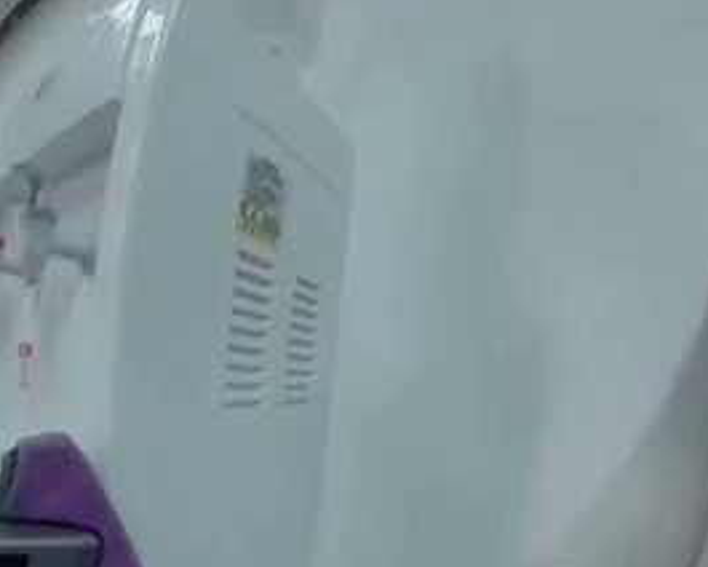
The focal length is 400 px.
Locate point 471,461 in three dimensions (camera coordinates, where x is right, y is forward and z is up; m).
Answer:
(0.188, 0.571, -0.261)

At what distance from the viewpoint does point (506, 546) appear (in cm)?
51.6

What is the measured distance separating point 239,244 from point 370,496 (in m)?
0.513

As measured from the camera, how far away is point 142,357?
0.681 feet

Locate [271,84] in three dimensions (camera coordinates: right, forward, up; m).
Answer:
(-0.062, 0.327, 0.164)

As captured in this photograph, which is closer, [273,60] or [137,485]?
[137,485]

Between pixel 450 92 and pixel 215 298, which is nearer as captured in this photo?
pixel 215 298

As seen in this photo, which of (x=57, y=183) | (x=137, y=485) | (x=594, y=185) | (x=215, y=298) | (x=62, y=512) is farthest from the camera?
(x=594, y=185)

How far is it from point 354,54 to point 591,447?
0.832m

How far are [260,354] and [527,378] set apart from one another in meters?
0.431

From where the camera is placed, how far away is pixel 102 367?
190mm

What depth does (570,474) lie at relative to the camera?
515mm

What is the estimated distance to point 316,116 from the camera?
1.288 feet

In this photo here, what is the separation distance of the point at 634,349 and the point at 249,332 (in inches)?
20.92

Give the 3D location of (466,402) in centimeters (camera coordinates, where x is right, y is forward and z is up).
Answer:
(17.6, 59.8, -17.5)

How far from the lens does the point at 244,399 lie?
0.952ft

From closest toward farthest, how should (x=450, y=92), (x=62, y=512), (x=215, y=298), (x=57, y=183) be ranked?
(x=62, y=512) < (x=215, y=298) < (x=57, y=183) < (x=450, y=92)

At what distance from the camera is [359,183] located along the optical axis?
0.760 meters

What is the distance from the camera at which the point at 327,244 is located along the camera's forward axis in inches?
16.15

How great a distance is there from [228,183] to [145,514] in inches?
8.94

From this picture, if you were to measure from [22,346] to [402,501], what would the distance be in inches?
22.72

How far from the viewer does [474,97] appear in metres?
0.715

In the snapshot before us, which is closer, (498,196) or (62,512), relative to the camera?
(62,512)
